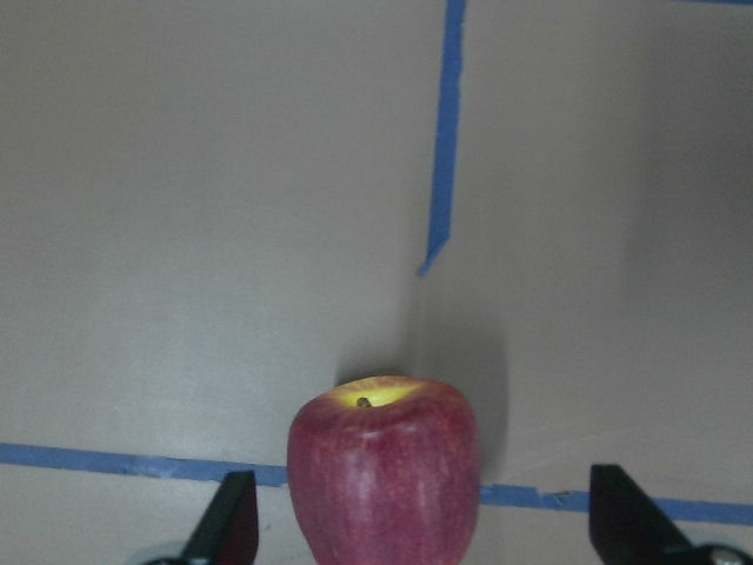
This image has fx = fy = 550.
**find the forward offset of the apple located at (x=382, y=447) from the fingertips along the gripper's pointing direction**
3.4 cm

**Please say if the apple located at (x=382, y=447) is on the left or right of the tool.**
left

